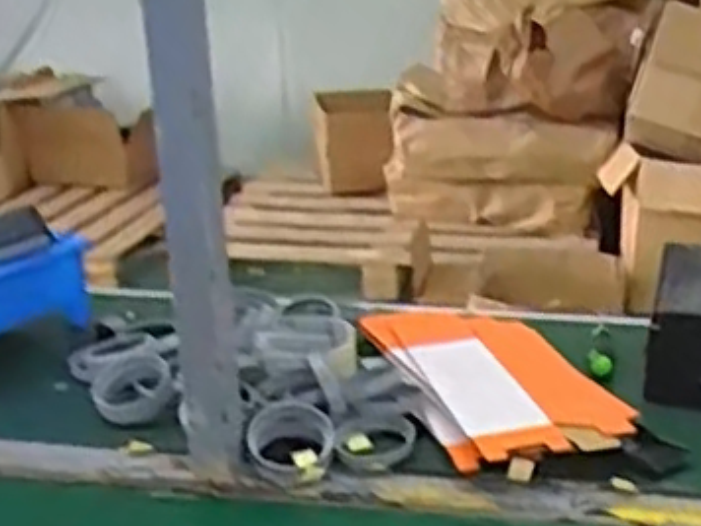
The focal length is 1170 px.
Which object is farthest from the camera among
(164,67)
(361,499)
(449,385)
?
(449,385)

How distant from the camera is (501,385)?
35.49 inches

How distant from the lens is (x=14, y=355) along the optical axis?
3.572 feet

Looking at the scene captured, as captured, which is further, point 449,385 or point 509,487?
point 449,385

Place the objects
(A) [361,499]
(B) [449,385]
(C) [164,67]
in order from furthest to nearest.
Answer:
1. (B) [449,385]
2. (A) [361,499]
3. (C) [164,67]

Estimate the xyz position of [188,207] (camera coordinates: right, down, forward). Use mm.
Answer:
(-102, -35, 769)

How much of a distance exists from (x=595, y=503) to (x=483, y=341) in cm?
22.9

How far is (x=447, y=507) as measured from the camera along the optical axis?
0.789 m

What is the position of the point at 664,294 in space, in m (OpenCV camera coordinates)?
(0.241, 0.024, 0.883)

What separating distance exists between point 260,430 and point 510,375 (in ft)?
0.672

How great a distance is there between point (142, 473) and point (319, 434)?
130 mm

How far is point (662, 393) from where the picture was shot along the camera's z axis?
89.7cm

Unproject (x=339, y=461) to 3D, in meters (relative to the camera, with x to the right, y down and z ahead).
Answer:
(-0.007, 0.141, 0.835)

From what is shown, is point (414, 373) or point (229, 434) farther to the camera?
point (414, 373)

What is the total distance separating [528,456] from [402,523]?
0.098m

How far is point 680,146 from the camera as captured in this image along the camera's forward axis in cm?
274.2

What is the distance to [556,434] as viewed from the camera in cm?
81.2

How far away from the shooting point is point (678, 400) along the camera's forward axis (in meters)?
0.893

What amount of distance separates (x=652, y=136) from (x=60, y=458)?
2125 mm

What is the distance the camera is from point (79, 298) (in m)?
1.154

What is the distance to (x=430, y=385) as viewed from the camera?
90.9cm

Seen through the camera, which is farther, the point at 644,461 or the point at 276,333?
the point at 276,333

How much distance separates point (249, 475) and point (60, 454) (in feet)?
0.547
